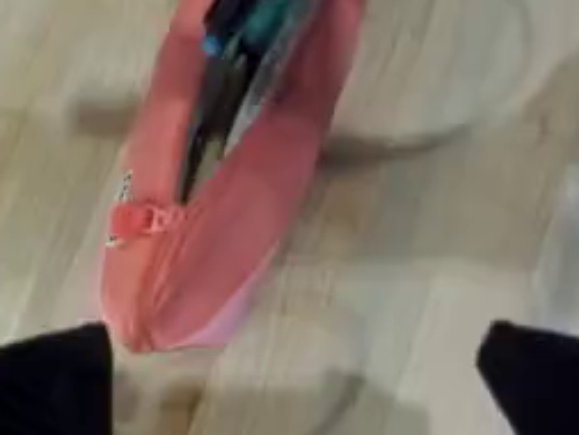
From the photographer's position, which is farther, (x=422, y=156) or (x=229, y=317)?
(x=422, y=156)

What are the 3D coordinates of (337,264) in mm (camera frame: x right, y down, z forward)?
(24, 25, 457)

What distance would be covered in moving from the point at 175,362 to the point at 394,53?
21.1 centimetres

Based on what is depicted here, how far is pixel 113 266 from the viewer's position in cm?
38.9

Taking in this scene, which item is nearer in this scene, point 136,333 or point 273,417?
point 136,333

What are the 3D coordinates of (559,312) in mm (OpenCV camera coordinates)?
(134, 50, 463)

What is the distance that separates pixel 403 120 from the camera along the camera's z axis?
0.485m

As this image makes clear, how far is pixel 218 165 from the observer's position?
1.341ft

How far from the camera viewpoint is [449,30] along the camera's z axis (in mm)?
503

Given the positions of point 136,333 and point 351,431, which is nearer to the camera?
point 136,333

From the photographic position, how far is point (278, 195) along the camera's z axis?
1.293 ft

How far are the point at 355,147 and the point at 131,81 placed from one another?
13.0 centimetres

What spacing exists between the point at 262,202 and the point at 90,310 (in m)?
0.118

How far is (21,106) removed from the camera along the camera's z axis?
464mm

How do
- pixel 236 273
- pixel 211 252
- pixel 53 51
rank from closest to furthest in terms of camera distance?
1. pixel 211 252
2. pixel 236 273
3. pixel 53 51

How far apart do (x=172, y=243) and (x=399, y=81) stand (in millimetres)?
192

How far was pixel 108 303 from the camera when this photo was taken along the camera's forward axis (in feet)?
1.324

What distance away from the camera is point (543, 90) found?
498 millimetres

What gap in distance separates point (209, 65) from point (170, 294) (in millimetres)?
110

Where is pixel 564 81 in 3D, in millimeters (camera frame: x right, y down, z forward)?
(143, -72, 501)

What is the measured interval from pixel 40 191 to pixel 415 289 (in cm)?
20.9

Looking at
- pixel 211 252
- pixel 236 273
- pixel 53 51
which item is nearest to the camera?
pixel 211 252

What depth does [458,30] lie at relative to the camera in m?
0.503
